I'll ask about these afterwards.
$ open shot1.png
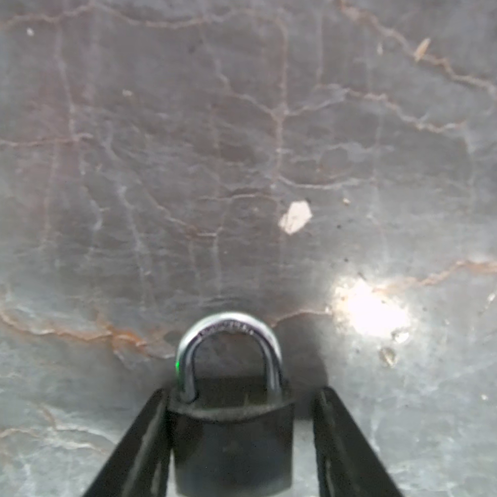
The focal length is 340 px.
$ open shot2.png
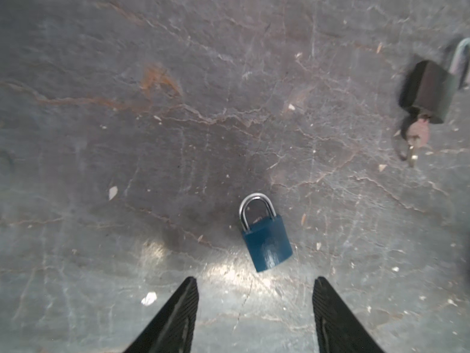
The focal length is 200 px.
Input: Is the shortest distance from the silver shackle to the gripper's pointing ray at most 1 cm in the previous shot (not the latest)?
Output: No.
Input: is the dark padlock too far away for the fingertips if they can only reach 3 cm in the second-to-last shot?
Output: No.
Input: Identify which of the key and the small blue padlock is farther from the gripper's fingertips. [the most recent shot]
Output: The key.
